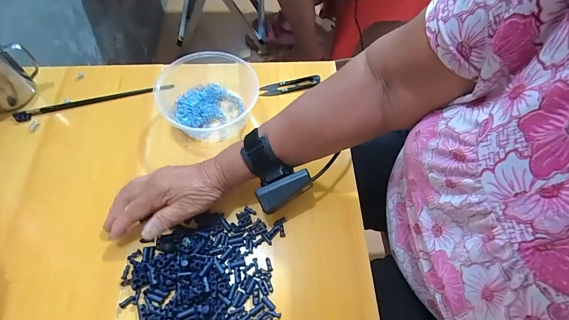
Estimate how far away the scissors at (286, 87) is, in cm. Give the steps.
Edge pixels: (259, 92), (320, 80)
True size parallel to the image plane ~ 10.4 cm
Apparent size = sqrt((320 - 259)**2 + (92 - 80)**2) = 62 px
Focal length ~ 300 px
Distance = focal length * true size / apparent size = 300 * 10.4 / 62 = 50.3 cm
